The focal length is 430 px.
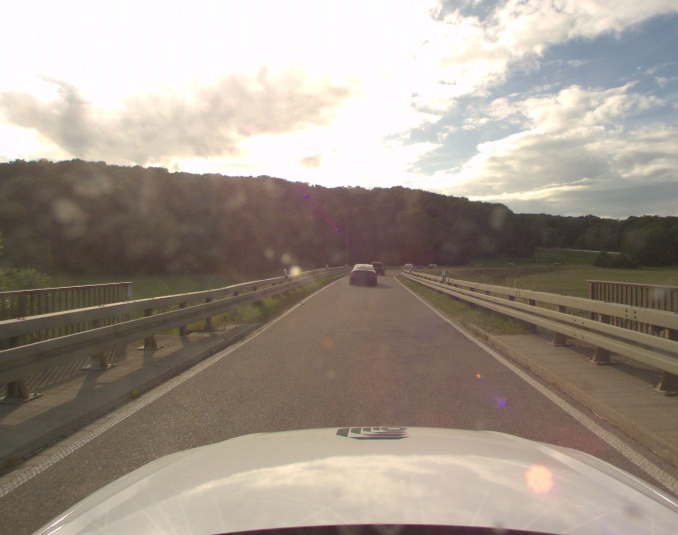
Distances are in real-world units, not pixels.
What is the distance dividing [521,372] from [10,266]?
1882 cm

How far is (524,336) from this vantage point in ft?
24.1

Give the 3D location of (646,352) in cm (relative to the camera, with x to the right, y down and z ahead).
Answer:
(316, 86, 419)

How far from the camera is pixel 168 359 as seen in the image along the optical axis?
6274 mm

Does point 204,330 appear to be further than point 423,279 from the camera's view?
No

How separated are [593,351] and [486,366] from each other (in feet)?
4.73

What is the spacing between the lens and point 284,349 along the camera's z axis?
24.2ft

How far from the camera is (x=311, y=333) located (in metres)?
9.00

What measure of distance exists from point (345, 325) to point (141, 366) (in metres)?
4.81

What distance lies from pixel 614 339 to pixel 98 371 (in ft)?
20.6

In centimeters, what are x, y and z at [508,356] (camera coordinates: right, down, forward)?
(265, 136, 651)

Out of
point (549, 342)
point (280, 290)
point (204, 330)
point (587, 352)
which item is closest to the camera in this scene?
point (587, 352)

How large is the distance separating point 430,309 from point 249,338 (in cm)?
664

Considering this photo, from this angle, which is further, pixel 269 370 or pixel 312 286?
pixel 312 286

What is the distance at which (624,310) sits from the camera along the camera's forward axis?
504 cm

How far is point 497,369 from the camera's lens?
577 centimetres

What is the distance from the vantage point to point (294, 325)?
32.9ft

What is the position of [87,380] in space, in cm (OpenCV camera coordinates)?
(-291, 131, 522)

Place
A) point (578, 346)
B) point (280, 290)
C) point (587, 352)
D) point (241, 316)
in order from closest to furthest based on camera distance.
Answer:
point (587, 352) → point (578, 346) → point (241, 316) → point (280, 290)

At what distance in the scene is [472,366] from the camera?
19.8 ft

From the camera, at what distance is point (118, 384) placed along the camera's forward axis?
505 centimetres

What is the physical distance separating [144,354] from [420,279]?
2054cm

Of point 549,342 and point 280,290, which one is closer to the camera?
point 549,342
